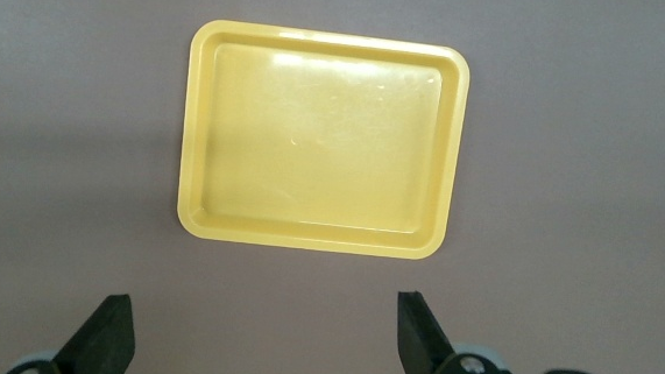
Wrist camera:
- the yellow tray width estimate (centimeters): 34.0
